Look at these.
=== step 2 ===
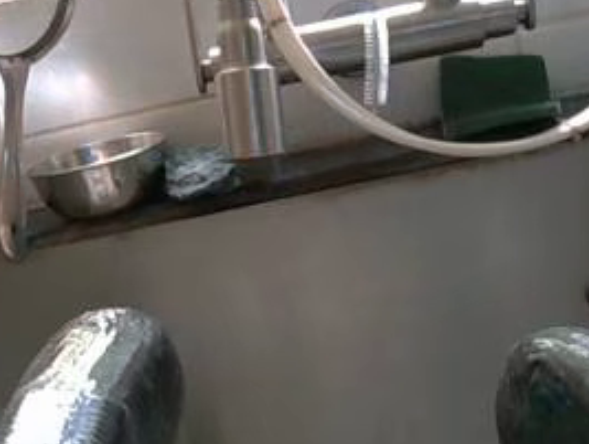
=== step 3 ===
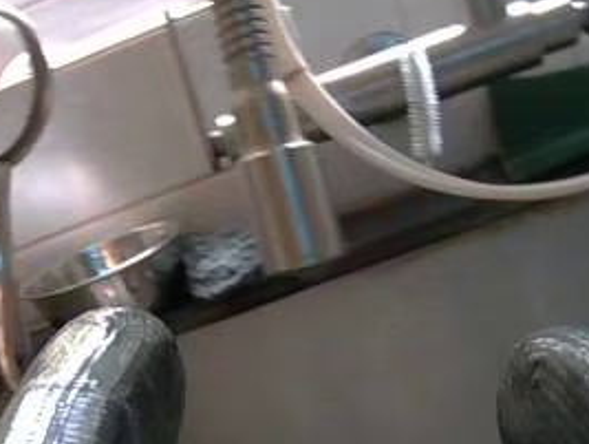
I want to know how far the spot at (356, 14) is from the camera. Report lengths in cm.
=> Estimated at 45.2 cm.
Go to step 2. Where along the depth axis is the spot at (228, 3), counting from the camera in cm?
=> It's 32.3 cm away.
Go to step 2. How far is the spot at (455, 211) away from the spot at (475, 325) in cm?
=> Close to 7.4 cm.
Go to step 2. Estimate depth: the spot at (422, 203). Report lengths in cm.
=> 50.8 cm.
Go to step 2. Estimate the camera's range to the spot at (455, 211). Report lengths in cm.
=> About 50.9 cm.
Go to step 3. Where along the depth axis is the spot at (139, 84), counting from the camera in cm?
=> 46.1 cm, roughly.
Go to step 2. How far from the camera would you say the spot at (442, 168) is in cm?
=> That's 49.8 cm.
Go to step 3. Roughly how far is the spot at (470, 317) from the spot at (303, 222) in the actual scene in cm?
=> About 21.6 cm.
